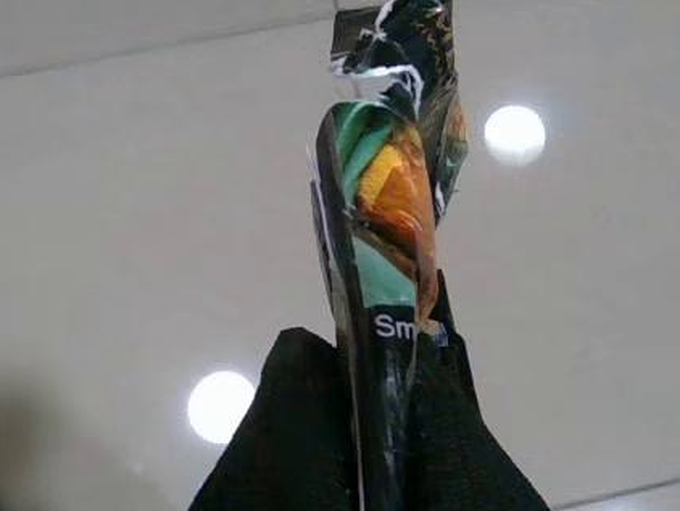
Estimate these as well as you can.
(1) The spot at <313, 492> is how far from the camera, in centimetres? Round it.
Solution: 6 cm
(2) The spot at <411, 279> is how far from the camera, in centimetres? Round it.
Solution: 8 cm
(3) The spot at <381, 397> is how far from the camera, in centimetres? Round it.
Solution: 7 cm
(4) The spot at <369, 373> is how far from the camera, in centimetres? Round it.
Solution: 7 cm
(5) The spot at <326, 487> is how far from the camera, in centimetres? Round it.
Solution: 6 cm
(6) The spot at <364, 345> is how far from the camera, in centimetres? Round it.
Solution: 7 cm
